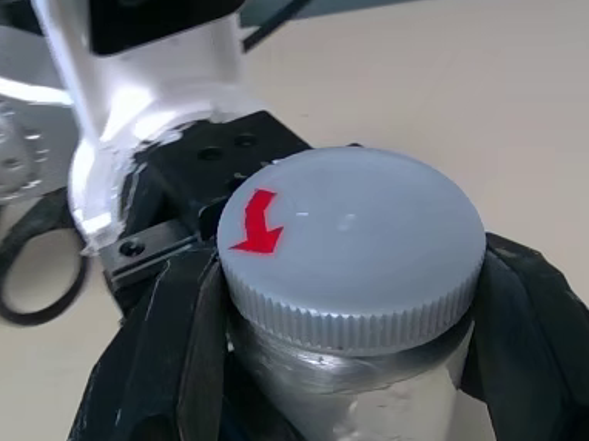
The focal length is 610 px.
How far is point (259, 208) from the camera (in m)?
0.126
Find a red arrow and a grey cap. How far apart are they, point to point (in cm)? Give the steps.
Red arrow: at (262, 241), depth ≈ 11.9 cm
Grey cap: at (350, 245), depth ≈ 11.3 cm
Offset across the image ≈ 1.7 cm
Depth offset = 11.9 - 11.3 = 0.6 cm
Distance = √(offset across the image² + depth offset²) = √(1.7² + 0.6²) = 1.8 cm
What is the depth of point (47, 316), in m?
0.347
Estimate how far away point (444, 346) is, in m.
0.113
